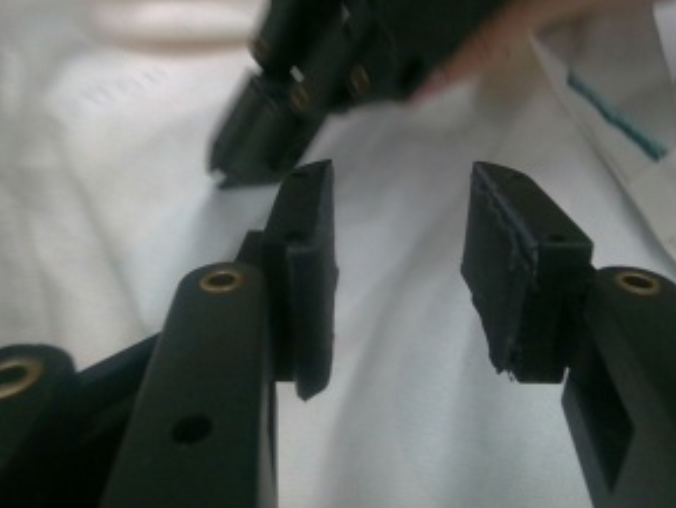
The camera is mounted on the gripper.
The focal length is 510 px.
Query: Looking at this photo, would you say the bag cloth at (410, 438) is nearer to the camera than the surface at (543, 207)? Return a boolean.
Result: false
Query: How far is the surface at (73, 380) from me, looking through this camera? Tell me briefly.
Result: I'd say 65 mm.
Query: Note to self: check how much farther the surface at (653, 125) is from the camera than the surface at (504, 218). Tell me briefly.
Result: 138 mm, approximately.
